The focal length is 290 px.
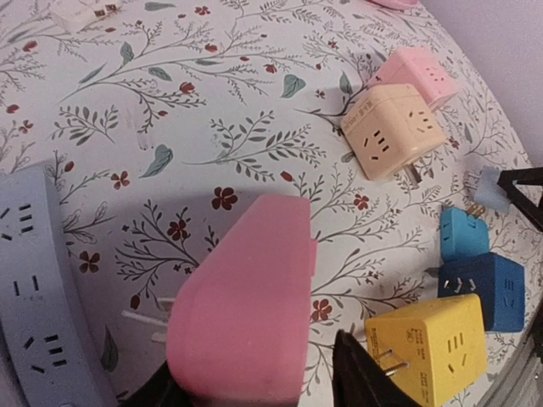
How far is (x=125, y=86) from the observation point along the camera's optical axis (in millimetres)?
189

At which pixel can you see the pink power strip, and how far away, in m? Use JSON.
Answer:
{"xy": [246, 314], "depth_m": 0.062}

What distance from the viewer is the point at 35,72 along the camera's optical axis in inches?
6.63

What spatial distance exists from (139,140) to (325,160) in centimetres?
13.7

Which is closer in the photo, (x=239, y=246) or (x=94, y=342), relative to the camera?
(x=239, y=246)

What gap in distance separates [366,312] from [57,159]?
236 mm

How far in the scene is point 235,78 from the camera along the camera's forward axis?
8.71 inches

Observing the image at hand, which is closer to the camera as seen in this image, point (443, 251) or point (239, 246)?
point (239, 246)

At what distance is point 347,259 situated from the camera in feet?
0.639

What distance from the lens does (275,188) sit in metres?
0.197

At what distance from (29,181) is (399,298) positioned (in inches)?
10.16

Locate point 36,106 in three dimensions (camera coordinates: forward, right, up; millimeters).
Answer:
(161, -175, 70)

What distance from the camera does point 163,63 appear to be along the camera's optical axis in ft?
0.677

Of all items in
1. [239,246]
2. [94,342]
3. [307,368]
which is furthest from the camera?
[307,368]

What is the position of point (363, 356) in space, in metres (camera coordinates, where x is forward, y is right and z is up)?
(0.073, 0.028, -0.046)

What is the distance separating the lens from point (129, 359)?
0.132 meters

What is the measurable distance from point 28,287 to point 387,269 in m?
0.231

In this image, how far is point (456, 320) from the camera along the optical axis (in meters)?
0.136
